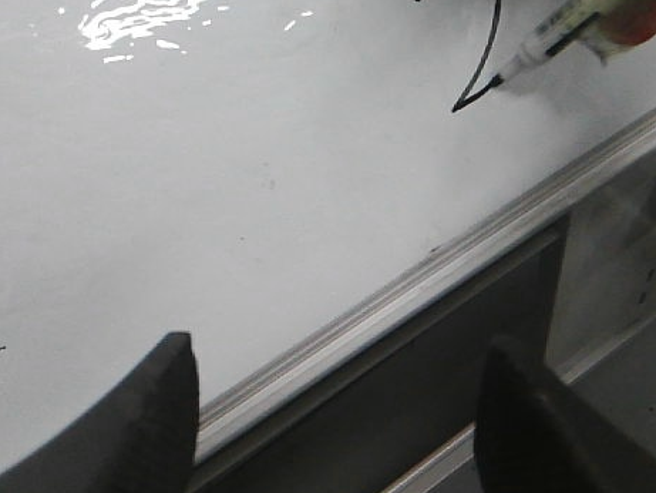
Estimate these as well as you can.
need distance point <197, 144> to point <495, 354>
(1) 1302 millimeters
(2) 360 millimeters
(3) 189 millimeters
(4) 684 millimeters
(3)

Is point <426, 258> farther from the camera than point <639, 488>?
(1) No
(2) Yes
(2)

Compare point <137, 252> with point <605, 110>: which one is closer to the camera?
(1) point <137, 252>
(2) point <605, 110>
(1)

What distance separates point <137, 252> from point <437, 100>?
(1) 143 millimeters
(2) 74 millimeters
(1)

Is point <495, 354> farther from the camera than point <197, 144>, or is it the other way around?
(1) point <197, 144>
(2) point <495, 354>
(1)

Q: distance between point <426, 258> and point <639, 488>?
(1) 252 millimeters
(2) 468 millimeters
(1)

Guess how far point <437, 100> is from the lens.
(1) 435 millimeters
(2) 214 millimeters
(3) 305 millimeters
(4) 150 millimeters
(3)

